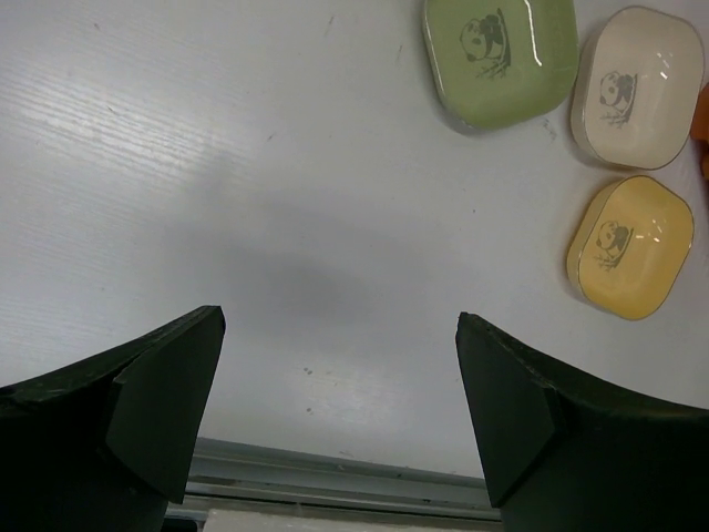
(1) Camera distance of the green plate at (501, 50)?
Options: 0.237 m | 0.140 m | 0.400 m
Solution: 0.400 m
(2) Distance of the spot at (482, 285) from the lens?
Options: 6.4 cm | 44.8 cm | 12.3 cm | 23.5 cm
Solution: 44.8 cm
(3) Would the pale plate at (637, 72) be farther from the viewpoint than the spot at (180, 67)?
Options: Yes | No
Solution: Yes
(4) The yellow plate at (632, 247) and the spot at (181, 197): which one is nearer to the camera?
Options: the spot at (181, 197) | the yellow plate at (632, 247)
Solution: the spot at (181, 197)
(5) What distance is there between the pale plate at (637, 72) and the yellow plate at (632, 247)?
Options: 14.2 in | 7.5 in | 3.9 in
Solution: 7.5 in
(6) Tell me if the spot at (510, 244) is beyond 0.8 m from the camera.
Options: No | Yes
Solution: No
